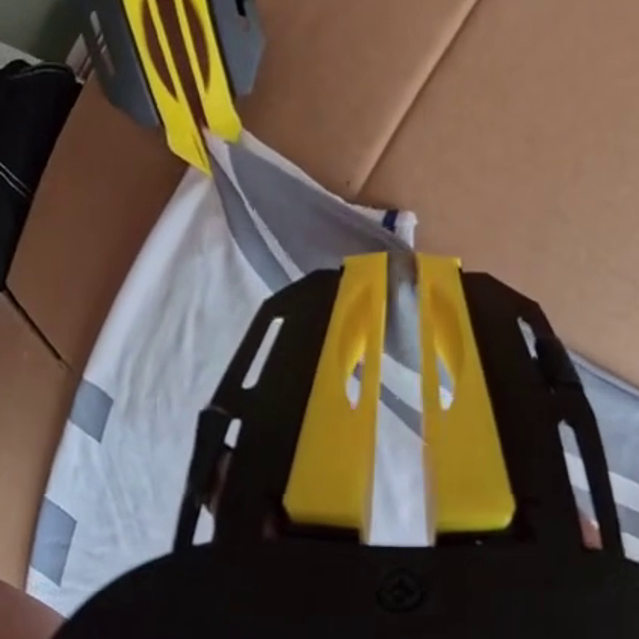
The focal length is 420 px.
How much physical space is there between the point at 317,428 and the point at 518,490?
3.6 cm

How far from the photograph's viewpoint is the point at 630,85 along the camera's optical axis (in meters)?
0.211

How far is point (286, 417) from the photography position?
0.079 m

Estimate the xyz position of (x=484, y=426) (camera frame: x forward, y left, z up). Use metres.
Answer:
(0.071, -0.029, -0.020)

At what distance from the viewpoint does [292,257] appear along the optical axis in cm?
28.7

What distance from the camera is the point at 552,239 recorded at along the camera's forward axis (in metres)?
0.244

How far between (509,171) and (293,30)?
201 millimetres

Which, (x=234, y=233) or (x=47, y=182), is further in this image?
(x=47, y=182)

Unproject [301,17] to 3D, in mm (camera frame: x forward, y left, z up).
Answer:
(280, 24, 234)

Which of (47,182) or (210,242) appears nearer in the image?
(210,242)

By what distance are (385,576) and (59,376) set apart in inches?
18.12

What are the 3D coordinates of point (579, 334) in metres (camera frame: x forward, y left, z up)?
(0.246, -0.171, -0.014)

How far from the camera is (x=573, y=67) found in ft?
0.729

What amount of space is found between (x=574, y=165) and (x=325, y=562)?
11.02 inches

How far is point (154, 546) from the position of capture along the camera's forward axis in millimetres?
386

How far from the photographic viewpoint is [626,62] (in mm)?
209

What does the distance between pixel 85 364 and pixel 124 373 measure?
0.064m

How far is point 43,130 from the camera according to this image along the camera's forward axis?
0.427 metres

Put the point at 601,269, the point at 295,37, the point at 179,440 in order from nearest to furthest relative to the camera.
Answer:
the point at 601,269 → the point at 295,37 → the point at 179,440

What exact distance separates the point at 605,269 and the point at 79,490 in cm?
53.1

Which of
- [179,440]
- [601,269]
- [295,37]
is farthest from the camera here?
[179,440]

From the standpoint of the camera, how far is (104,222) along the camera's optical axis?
0.365 metres
